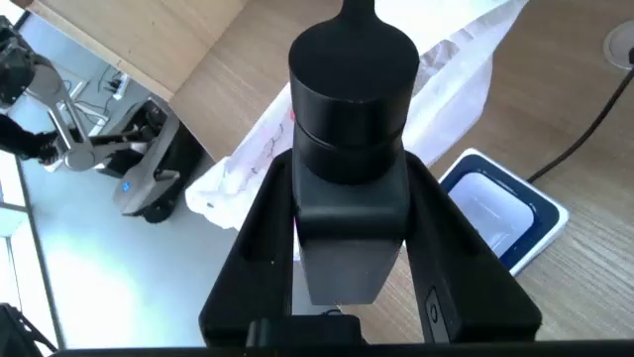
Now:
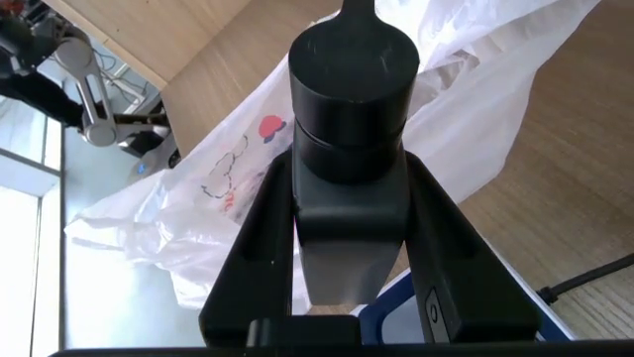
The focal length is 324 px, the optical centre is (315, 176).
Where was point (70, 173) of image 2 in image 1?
[38, 206]
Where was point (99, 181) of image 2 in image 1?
[74, 209]
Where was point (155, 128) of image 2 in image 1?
[132, 145]
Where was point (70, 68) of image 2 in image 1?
[41, 97]
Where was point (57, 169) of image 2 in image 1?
[22, 204]
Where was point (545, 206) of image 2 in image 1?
[513, 135]
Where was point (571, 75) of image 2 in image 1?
[515, 46]
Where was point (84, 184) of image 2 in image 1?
[58, 216]
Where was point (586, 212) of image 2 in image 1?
[539, 134]
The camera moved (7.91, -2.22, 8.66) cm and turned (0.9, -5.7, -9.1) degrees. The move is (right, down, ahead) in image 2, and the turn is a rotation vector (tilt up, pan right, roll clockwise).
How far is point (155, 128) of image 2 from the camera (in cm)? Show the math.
In image 1: (132, 145)
Lens distortion: small
With the camera's turn undone = (132, 145) rotated by (-0.9, 5.7, 9.1) degrees = (179, 127)
Disparity in x = 179 - 155 = 24 px
Pixels from centre = 179 - 315 = -136 px
Depth = (focal length * move right - pixels from centre * move ahead) / disparity = (324 * 7.91 - (-136) * 8.66) / 24 = (2562.84 - (-1177.76)) / 24 = 3740.6 / 24 = 155.9 cm
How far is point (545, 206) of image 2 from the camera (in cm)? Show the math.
In image 1: (513, 135)
Lens distortion: small
With the camera's turn undone = (513, 135) rotated by (-0.9, 5.7, 9.1) degrees = (564, 174)
Disparity in y = 174 - 206 = -32 px
Pixels from centre = 174 - 176 = -2 px
Depth = (focal length * move down - pixels from centre * move ahead) / disparity = (324 * (-2.22) - (-2) * 8.66) / (-32) = (-719.28 - (-17.32)) / (-32) = -701.96 / (-32) = 21.9 cm
